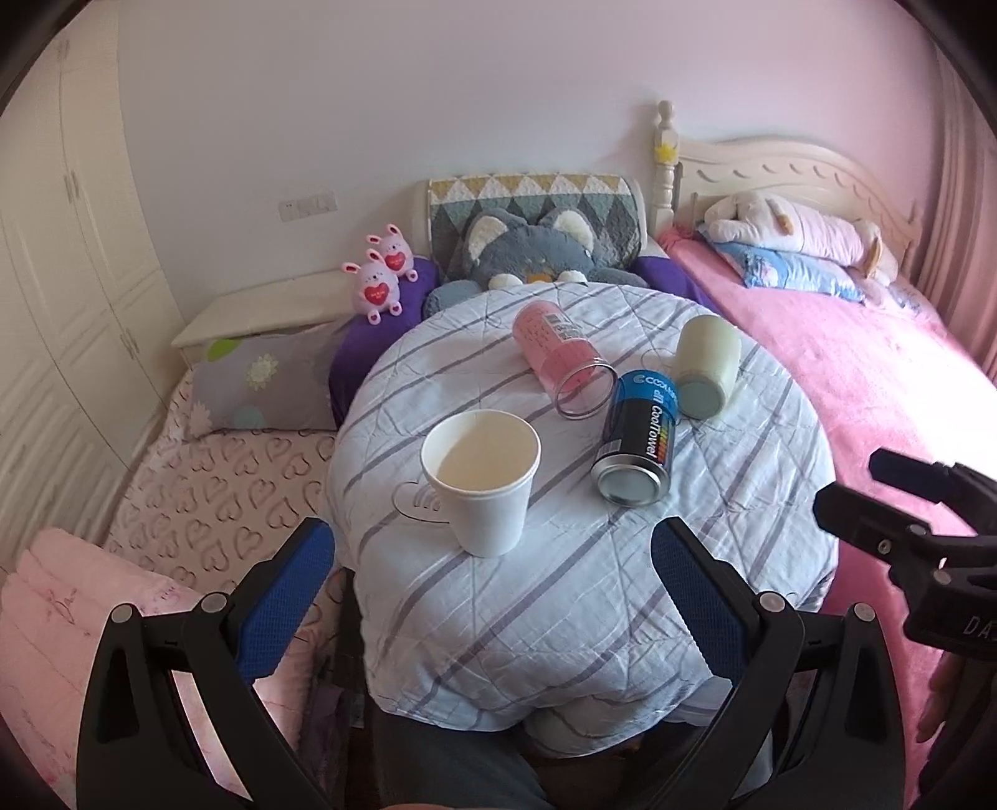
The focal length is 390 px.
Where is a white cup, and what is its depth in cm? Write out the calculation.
Location: (479, 460)
Edges: (422, 467), (529, 493)
Span in pixels = √((529 - 422)² + (493 - 467)²) = 110 px
Real span ≈ 6.8 cm
Depth = focal length · real span / span in pixels = 390 · 6.8 / 110 = 24.1 cm
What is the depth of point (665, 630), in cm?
21.9
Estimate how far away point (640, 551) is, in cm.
26.9
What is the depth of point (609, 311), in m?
0.537
